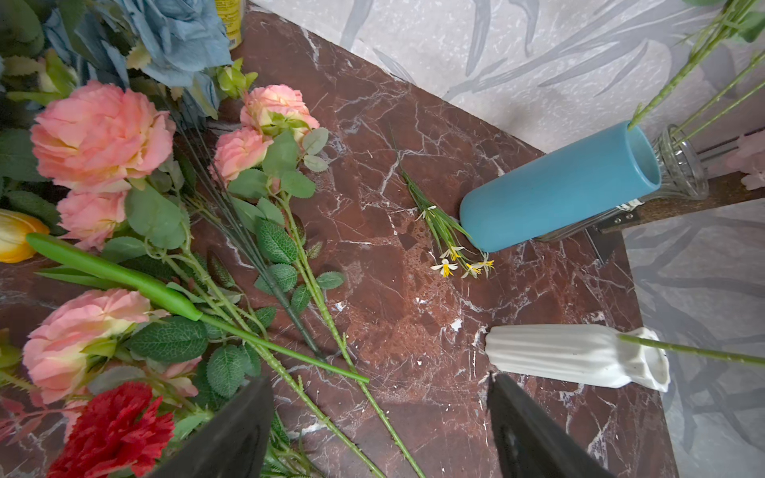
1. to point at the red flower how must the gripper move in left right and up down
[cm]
left by 14 / down by 7
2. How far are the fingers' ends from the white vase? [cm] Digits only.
29
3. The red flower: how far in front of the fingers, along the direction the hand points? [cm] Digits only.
2
